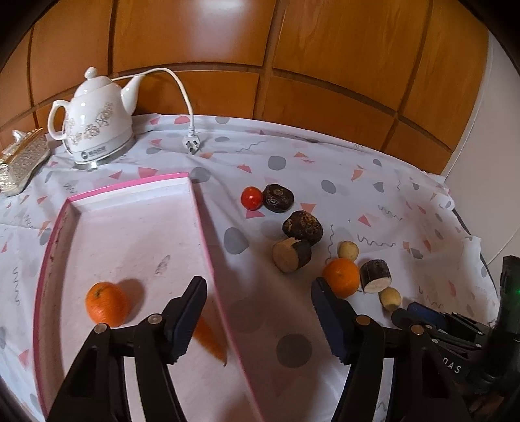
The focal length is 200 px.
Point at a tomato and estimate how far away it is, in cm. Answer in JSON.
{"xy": [252, 195], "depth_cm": 24.1}
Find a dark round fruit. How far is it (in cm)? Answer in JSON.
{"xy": [279, 198], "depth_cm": 25.0}
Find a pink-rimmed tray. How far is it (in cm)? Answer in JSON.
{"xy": [136, 235], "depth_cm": 19.3}
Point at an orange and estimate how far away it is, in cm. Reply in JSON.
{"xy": [340, 273], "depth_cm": 17.6}
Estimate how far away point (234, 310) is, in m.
0.161
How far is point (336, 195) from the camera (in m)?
0.318
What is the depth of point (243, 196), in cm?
24.3
